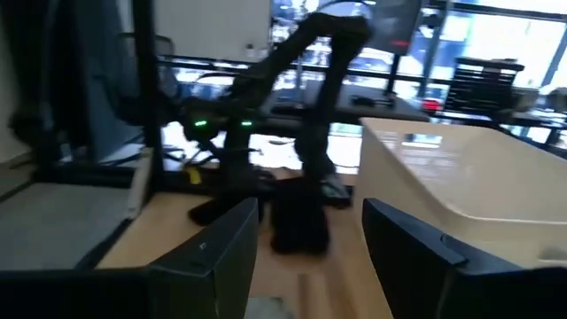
How far apart are the spot at column 213, row 118 and the spot at column 464, row 85 in real space, point to point?
2406 millimetres
Does the spot at column 464, row 85 or the spot at column 200, row 66 sit farther from the camera?
the spot at column 200, row 66
Can you tell me whether the spot at column 219, row 169 or the spot at column 170, row 189 is closer to the camera?
the spot at column 219, row 169
The spot at column 110, row 27 vs the spot at column 213, row 118, which is nearer the lens?
the spot at column 213, row 118
The spot at column 494, row 242 — depth?
283 millimetres
The spot at column 110, row 27 from the spot at column 494, row 242, distance?
3356 millimetres
